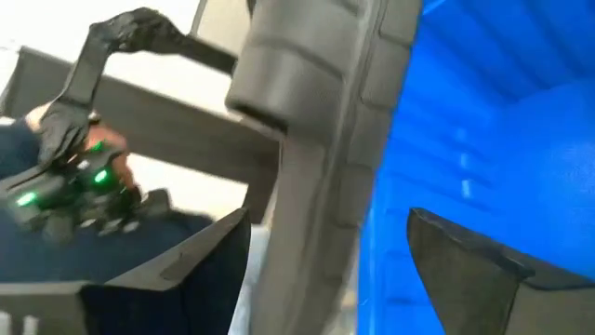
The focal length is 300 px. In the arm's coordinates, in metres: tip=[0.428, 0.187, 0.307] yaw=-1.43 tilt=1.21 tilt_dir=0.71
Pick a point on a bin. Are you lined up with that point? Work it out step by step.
Bin: at (488, 163)
Spot straight below the gripper: right of the image
Error right in the image ≈ -0.034 m
Error up in the image ≈ 0.138 m
Image right, in the arm's axes = (cos(yaw), sin(yaw)) = (cos(-1.43), sin(-1.43)) = (0.140, -0.990)
Image up, in the arm's axes = (-sin(yaw), cos(yaw)) = (0.990, 0.140)
Move = error right · image right + error up · image up = -0.034 · (0.140, -0.990) + 0.138 · (0.990, 0.140) = (0.132, 0.053) m
New position = tip + move = (0.428, 0.187) + (0.132, 0.053) = (0.560, 0.240) m
Length of the move = √(0.132² + 0.053²) = 0.142 m
Lined up (within 0.02 m)? 0.142 ≥ 0.02, so no
